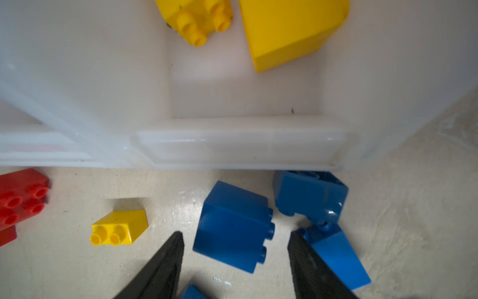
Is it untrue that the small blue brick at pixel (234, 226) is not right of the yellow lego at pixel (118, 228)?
yes
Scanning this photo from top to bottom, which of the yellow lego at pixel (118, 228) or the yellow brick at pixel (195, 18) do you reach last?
the yellow lego
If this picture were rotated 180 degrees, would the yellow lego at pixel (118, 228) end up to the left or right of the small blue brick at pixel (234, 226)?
right
